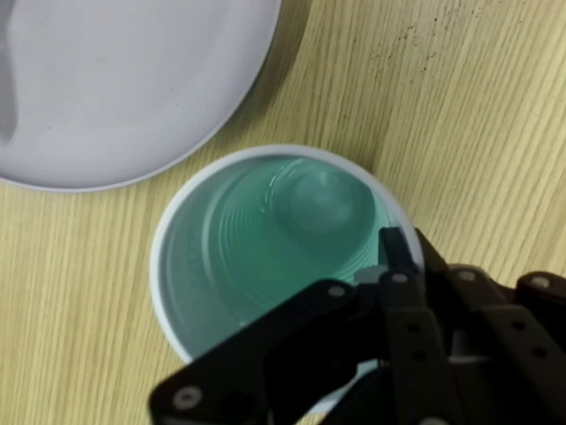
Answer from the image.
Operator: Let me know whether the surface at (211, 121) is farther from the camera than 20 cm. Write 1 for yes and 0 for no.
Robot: 1
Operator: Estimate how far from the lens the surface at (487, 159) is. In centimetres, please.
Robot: ~25.9 cm
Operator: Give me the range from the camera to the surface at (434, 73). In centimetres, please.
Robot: ~25.1 cm
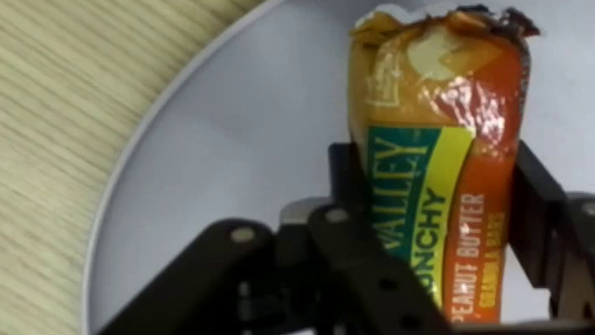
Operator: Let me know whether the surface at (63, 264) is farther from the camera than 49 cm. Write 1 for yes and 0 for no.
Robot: 0
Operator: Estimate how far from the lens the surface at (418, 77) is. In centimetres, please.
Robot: ~13.9 cm
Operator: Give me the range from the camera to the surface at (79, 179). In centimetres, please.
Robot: ~21.7 cm
